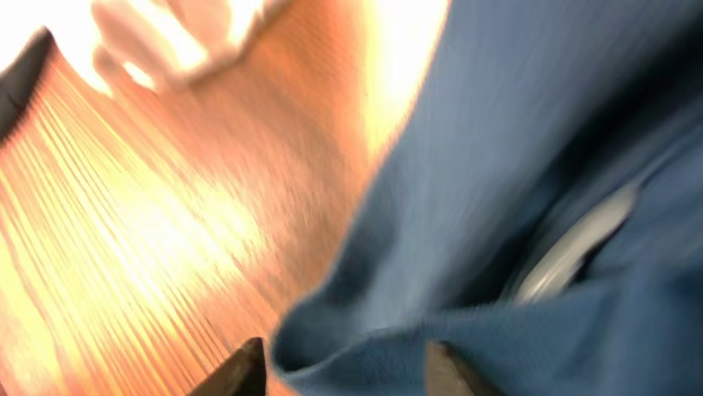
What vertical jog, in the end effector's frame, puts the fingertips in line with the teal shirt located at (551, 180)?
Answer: 0.027m up
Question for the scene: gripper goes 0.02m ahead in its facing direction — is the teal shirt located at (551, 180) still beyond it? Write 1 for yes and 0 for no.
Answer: 1
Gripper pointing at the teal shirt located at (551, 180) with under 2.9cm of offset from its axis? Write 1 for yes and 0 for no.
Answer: 0
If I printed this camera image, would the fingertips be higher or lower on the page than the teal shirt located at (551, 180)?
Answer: lower
